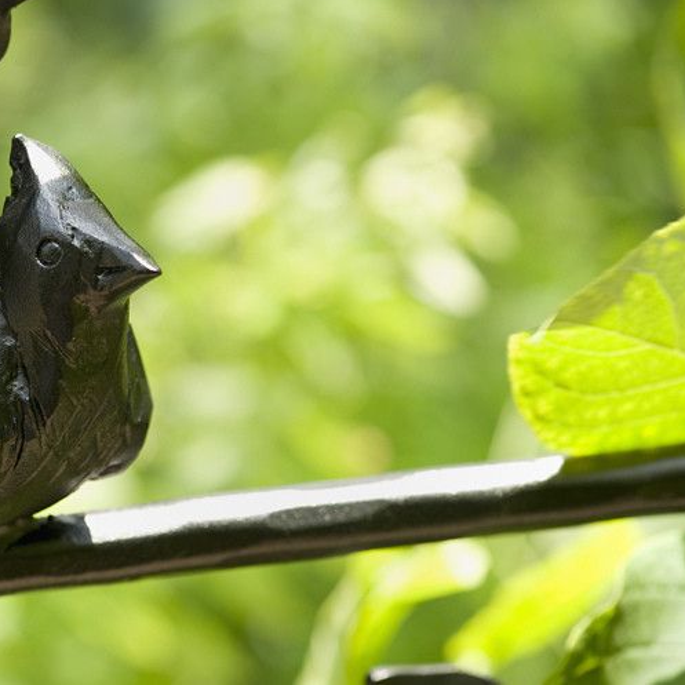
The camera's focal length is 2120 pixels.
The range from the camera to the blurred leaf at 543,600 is 20.7 in.
